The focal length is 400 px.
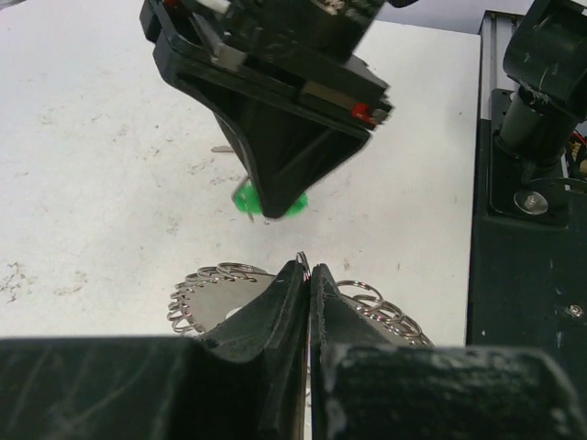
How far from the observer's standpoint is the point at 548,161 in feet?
1.20

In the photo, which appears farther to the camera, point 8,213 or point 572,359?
point 8,213

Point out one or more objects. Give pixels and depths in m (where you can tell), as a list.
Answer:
- keyring (211, 295)
- green tag (248, 197): 0.225 m
- black base rail (559, 302): 0.291 m

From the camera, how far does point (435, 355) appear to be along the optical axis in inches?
1.24

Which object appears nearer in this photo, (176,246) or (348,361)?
(348,361)

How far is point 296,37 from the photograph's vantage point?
0.14 metres

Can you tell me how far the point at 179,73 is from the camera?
0.14 m

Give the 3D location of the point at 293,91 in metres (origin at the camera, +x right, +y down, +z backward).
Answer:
(0.001, -0.049, -0.153)

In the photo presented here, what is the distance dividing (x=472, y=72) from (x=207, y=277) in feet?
1.36

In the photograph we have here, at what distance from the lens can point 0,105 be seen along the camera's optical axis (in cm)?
47.7

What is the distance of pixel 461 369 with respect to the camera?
0.100ft

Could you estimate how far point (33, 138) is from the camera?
43.7 cm

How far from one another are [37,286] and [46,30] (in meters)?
0.44

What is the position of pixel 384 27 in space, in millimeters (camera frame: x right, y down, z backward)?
(134, -282, -572)

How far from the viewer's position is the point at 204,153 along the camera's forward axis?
0.41 metres

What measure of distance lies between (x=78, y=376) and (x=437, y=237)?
0.34 m

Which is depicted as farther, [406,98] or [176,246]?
[406,98]

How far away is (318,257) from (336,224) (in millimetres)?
38
